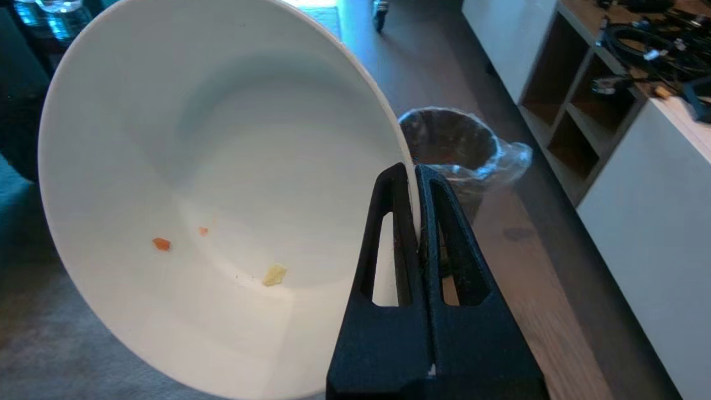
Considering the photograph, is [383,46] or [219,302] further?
[383,46]

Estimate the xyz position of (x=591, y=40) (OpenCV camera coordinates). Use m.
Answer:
(0.485, -0.330, 0.818)

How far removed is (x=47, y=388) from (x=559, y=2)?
4.215 feet

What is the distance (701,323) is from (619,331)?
0.207m

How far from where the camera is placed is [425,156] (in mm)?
879

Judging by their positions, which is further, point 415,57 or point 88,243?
point 415,57

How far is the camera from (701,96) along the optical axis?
67.3 centimetres

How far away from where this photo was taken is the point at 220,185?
17.5 centimetres

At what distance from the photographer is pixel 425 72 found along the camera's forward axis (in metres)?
1.434

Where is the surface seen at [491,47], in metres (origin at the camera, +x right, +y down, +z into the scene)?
(0.437, -0.491, 1.295)

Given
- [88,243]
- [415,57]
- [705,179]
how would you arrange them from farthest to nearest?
1. [415,57]
2. [705,179]
3. [88,243]

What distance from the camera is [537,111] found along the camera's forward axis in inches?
43.96

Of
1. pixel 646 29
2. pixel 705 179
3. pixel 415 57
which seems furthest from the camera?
pixel 415 57

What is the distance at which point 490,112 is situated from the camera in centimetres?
130.3

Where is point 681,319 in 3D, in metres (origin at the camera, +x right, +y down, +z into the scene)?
(0.553, 0.203, 0.671)

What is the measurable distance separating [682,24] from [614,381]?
0.732 metres

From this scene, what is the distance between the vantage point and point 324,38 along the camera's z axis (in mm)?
118

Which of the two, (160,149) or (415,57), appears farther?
(415,57)

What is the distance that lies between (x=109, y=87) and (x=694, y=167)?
30.42 inches

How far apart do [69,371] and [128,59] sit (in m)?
0.844

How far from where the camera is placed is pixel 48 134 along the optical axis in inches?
5.19

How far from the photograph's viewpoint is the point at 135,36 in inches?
4.99

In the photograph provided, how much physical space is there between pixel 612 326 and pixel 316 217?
0.896m
